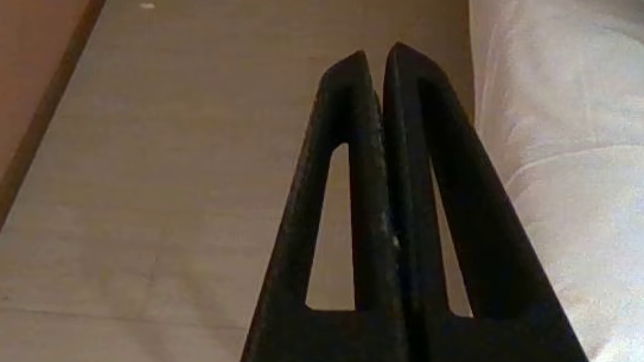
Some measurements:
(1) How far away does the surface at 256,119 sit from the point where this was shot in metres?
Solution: about 1.36 m
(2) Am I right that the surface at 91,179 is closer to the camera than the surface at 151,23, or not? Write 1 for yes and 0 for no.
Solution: 1
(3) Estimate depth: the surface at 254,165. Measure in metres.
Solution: about 1.29 m
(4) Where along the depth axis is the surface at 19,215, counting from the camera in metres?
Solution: about 1.23 m
